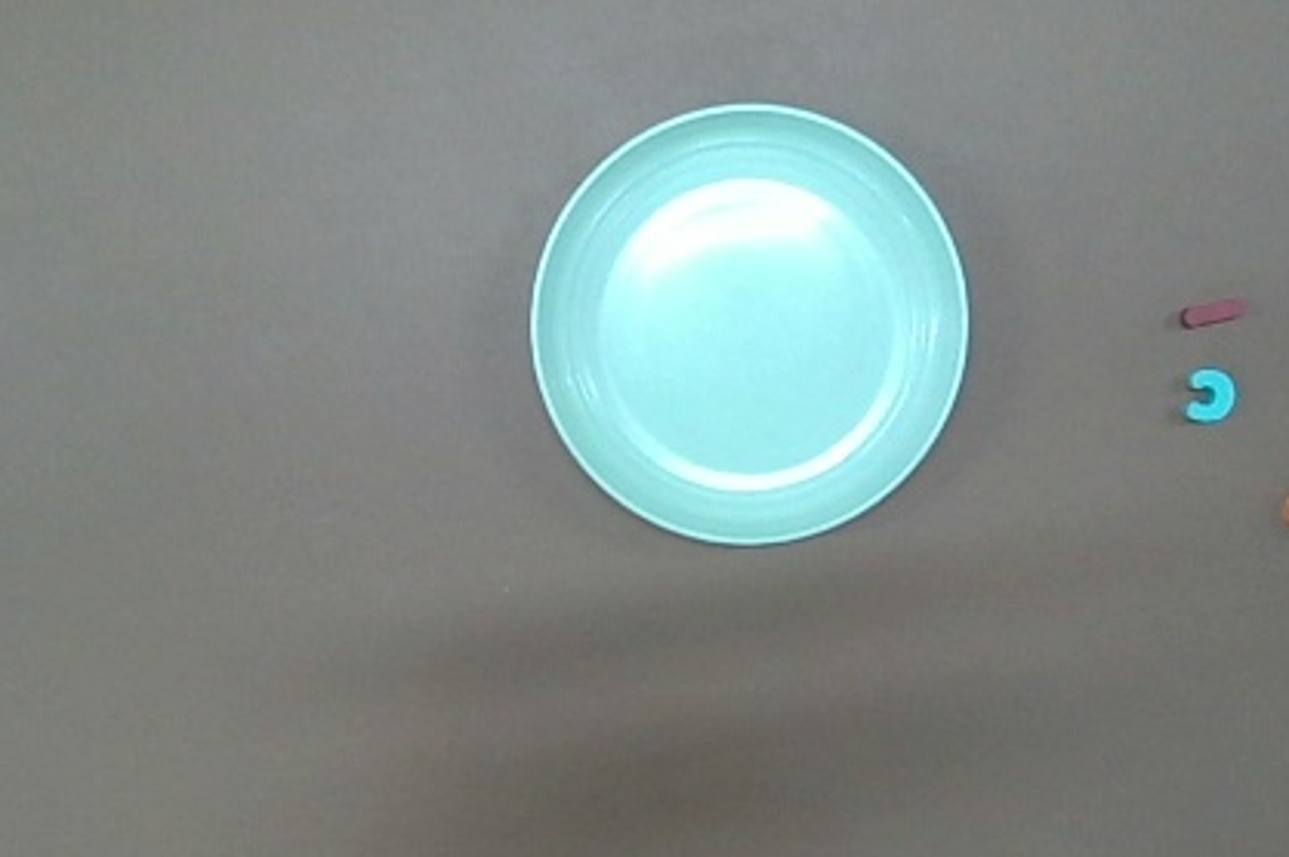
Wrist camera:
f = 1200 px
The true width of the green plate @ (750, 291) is 19.7 cm.
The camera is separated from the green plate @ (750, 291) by 55.5 cm.
